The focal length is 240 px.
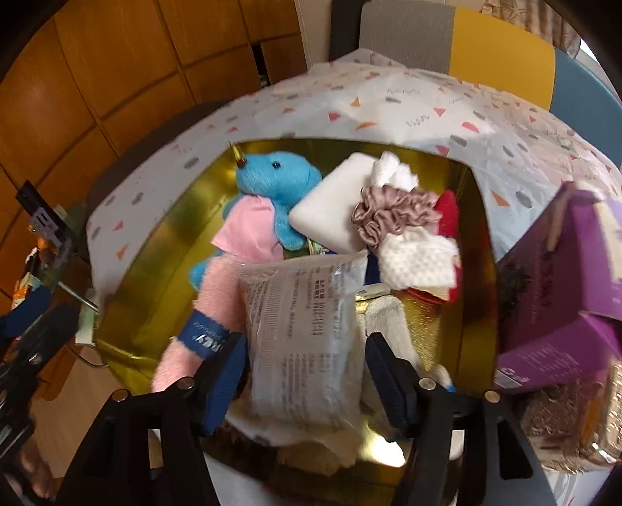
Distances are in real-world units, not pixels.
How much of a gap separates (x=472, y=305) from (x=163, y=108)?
41.99 inches

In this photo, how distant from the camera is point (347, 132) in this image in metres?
0.31

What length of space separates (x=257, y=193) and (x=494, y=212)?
0.26 meters

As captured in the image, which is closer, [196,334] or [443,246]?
[443,246]

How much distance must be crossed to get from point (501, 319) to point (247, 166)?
0.707 ft

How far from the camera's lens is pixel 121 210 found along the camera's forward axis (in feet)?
1.10

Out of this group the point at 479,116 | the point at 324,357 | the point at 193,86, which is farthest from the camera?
the point at 193,86

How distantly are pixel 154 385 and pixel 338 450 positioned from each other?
12.6cm

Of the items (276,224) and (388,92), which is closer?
(276,224)

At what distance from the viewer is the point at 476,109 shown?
0.32m

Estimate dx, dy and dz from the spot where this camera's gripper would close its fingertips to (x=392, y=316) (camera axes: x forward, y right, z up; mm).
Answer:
(14, 54, 8)

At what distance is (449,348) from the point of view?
0.14 metres

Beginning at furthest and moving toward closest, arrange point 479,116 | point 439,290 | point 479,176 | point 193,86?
point 193,86 → point 479,116 → point 479,176 → point 439,290

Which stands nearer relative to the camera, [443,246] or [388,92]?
[443,246]

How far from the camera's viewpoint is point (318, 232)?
15.6cm

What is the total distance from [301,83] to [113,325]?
2.438ft

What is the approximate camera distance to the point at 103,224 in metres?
0.33

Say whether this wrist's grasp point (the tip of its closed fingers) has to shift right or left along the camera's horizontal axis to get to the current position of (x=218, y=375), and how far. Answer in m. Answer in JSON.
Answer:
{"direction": "left", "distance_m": 0.033}

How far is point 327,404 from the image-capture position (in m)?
0.10

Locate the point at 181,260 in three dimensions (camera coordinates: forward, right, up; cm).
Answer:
(23.0, -13.2, 1.2)

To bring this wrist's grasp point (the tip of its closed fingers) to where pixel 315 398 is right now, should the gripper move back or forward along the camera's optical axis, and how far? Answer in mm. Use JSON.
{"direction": "back", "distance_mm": 31}

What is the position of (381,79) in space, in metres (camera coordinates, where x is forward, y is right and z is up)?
(0.361, 0.160, 0.402)

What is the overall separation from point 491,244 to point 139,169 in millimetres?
635

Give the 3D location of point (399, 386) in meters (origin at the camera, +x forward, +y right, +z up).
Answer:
(0.071, 0.032, -0.039)

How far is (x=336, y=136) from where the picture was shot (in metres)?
0.30

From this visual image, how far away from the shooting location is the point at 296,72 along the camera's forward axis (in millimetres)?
1006

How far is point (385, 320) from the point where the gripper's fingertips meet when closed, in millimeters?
52
